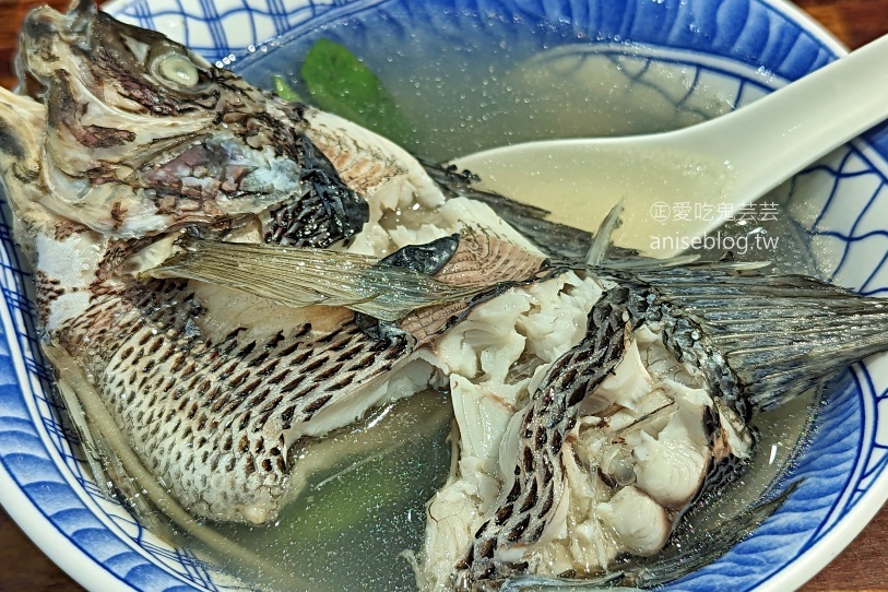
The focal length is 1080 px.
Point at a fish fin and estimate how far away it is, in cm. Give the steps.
Position in the image: (308, 277)
Endpoints: (154, 268), (472, 294)
Span in pixels = sqrt((472 - 154)^2 + (294 - 268)^2) = 319 px
Physical span ≈ 5.8 cm
Depth = focal length * physical span / span in pixels = 1080 * 5.8 / 319 = 19.6 cm
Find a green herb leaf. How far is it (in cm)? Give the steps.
Position in the image: (353, 91)
Endpoints: (308, 52), (412, 142)
Span in pixels = sqrt((412 - 308)^2 + (142 - 52)^2) = 138 px
Physical span ≈ 3.4 cm
Depth = focal length * physical span / span in pixels = 1080 * 3.4 / 138 = 26.6 cm
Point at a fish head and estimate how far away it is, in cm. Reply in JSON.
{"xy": [137, 130], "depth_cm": 20.1}
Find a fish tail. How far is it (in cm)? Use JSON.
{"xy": [789, 326], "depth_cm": 20.4}
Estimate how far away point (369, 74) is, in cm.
27.4
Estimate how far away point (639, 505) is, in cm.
19.2
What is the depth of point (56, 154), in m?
0.20
